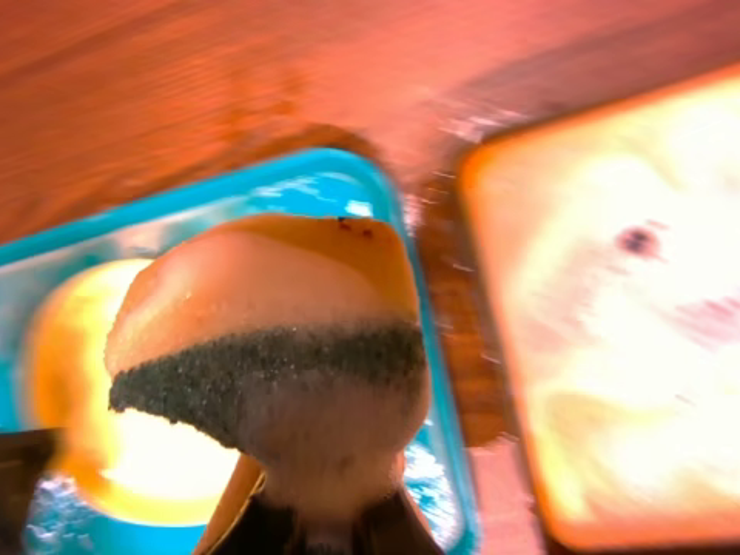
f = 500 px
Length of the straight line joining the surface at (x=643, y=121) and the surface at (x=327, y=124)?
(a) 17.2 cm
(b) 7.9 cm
(a) 17.2 cm
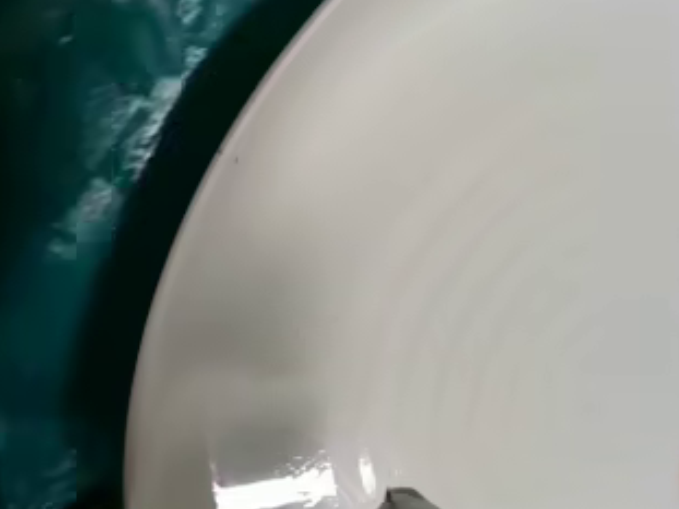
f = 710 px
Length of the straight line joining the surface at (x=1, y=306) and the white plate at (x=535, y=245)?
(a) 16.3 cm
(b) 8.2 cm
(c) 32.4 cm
(b) 8.2 cm
